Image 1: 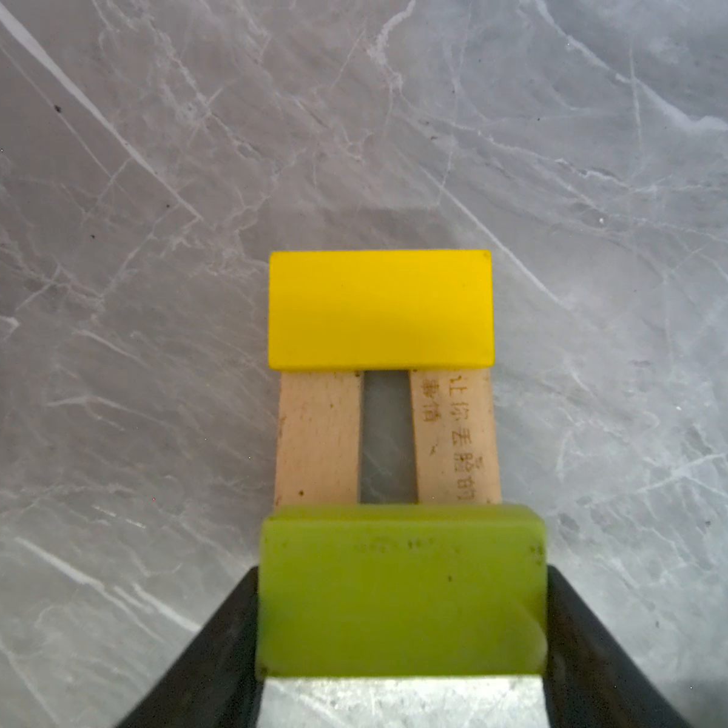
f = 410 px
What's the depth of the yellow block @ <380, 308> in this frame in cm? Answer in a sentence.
By my estimate, the yellow block @ <380, 308> is 11.1 centimeters from the camera.
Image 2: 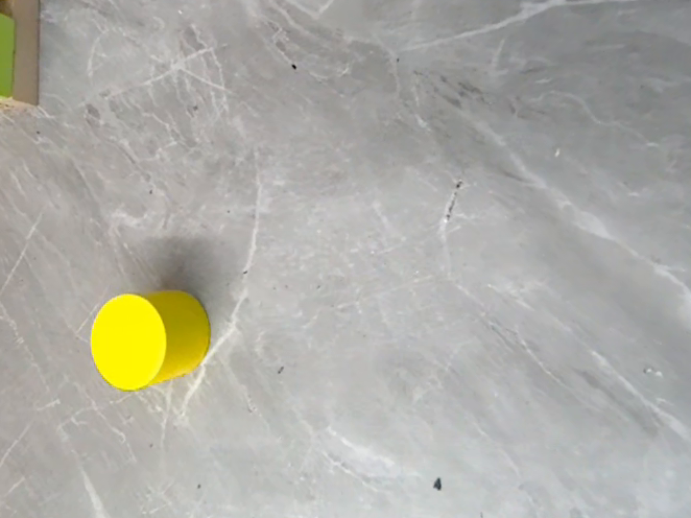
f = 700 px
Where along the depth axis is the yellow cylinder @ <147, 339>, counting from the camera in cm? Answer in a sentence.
From the lens, the yellow cylinder @ <147, 339> is about 23.4 centimeters away.
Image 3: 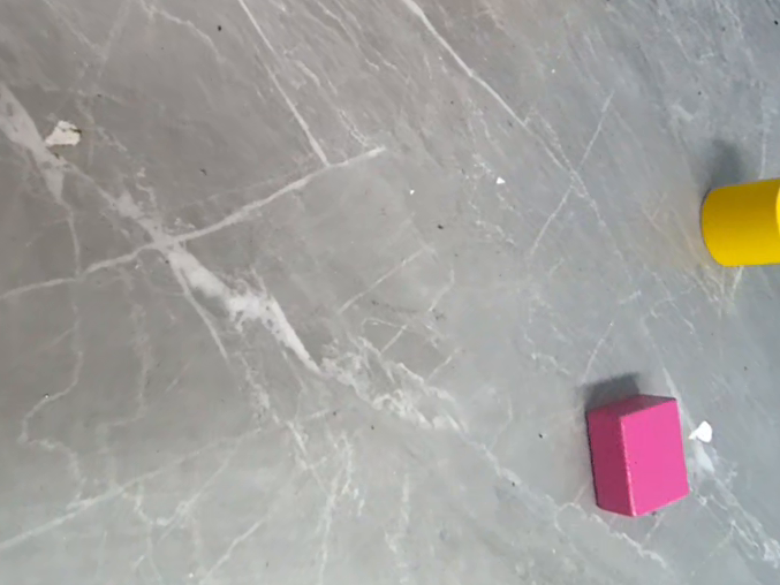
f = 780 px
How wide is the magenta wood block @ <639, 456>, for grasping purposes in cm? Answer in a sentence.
Measured across, the magenta wood block @ <639, 456> comes to 3.2 centimeters.
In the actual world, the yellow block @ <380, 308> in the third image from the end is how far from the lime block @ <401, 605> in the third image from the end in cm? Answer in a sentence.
The segment joining the yellow block @ <380, 308> in the third image from the end and the lime block @ <401, 605> in the third image from the end has a length of 6.6 centimeters.
